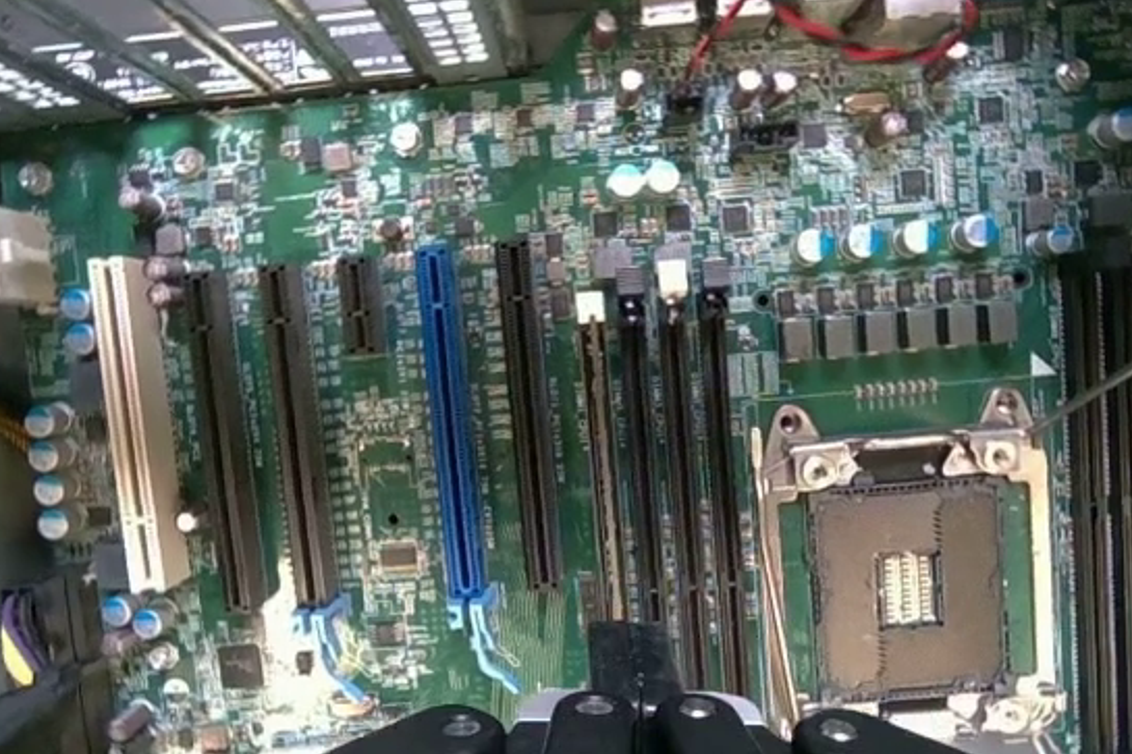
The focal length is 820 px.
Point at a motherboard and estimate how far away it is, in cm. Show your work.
Position in the image: (430, 383)
Opposite edges: (34, 389), (1063, 358)
Apparent size = sqrt((1063 - 34)**2 + (389 - 358)**2) = 1029 px
True size ~ 27.2 cm
Depth = focal length * true size / apparent size = 820 * 27.2 / 1029 = 21.7 cm
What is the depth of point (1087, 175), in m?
0.205
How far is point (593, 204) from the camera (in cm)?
21.1
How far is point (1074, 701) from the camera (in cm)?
21.7
